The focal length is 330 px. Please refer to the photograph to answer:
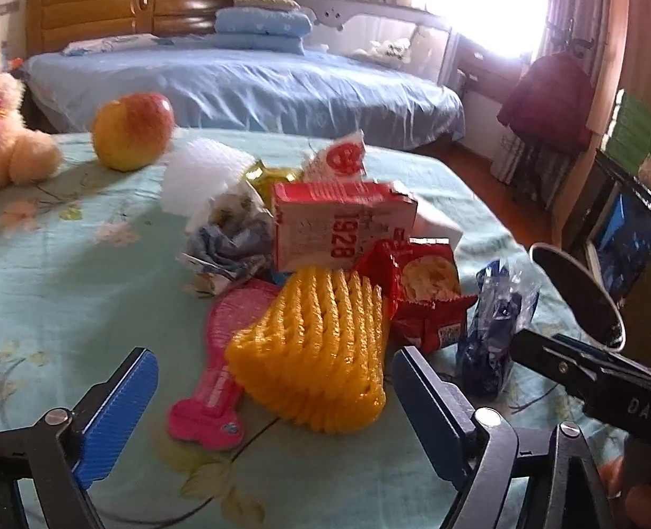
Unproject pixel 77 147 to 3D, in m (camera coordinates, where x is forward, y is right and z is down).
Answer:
(0.311, -0.310, -0.152)

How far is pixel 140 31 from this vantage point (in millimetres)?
1638

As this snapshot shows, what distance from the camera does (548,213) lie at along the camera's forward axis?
202.0 centimetres

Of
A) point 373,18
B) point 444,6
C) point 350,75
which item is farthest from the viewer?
point 444,6

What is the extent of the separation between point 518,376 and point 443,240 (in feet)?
0.37

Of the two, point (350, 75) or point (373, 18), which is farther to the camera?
point (373, 18)

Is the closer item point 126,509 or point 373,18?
point 126,509

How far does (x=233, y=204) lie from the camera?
0.20 meters

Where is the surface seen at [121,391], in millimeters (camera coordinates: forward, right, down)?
(76, -57, 37)

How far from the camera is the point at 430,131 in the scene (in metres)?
1.29

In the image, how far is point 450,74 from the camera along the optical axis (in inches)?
63.87

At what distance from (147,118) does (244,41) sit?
1.58 m

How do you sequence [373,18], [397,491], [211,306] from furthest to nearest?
1. [373,18]
2. [211,306]
3. [397,491]

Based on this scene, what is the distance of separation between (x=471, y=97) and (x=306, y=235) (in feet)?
9.00

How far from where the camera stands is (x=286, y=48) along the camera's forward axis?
1513 millimetres

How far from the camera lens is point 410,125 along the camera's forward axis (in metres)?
1.08

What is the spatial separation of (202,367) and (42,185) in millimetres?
278

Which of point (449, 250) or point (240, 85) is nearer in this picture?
point (449, 250)

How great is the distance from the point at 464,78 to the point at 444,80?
22.20 inches

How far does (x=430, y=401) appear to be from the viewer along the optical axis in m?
0.09

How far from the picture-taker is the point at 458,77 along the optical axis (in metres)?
1.92

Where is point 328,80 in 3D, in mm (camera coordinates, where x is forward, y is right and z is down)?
(703, 21, -439)

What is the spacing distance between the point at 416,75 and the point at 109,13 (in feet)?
6.91
